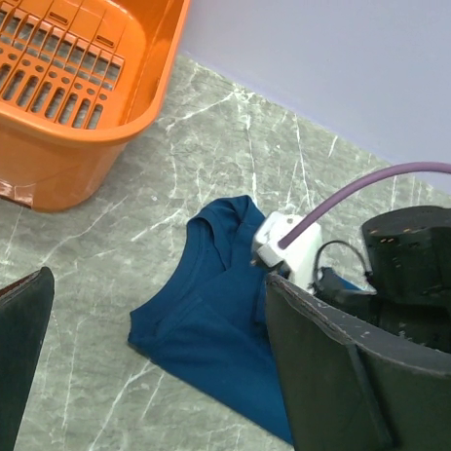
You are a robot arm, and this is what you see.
- Does the TCP fall short of the blue cloth seen at (201, 328) after 0.14 meters along its heading?
- no
- In order to align with the blue cloth seen at (201, 328), should the arm translate left or right?
- right
- Say how far the tool tip is from the orange basket seen at (62, 78).
- around 0.395 meters
